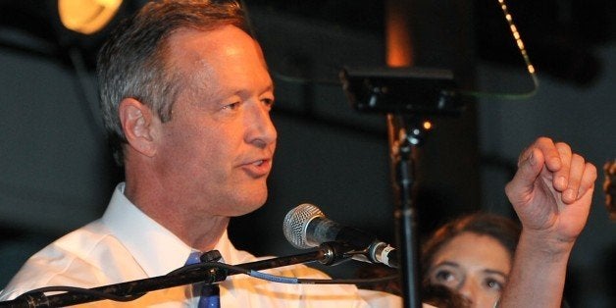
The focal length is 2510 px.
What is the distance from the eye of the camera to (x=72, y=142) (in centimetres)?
711

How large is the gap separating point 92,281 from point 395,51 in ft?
7.69

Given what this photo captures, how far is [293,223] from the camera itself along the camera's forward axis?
14.6 ft

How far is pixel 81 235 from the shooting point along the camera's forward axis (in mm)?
5000

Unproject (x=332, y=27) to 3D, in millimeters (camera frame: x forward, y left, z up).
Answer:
(7043, -67, 353)

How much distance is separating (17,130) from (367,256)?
2800 millimetres

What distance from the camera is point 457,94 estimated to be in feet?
11.6

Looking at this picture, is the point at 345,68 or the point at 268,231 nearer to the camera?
the point at 345,68

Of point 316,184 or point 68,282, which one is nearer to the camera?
point 68,282

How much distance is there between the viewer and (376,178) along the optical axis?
8648mm

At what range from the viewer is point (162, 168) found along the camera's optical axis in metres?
5.32

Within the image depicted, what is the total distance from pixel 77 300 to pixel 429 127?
2.19 feet

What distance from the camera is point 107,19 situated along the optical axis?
22.9 feet

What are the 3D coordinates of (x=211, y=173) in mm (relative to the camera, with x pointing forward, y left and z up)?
(5098, 196, -39)

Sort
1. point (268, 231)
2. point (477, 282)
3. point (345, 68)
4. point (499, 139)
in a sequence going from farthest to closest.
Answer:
point (499, 139)
point (268, 231)
point (477, 282)
point (345, 68)

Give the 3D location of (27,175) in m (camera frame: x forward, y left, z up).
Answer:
(6.95, 0.77, -0.06)

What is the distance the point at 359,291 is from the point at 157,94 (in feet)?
2.18

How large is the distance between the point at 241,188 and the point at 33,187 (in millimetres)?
2052

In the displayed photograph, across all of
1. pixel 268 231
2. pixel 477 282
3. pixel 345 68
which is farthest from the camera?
pixel 268 231

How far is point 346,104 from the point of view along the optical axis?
852 centimetres

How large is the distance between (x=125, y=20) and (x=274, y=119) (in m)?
2.60

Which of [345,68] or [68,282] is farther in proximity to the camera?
[68,282]

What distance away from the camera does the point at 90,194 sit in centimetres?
718
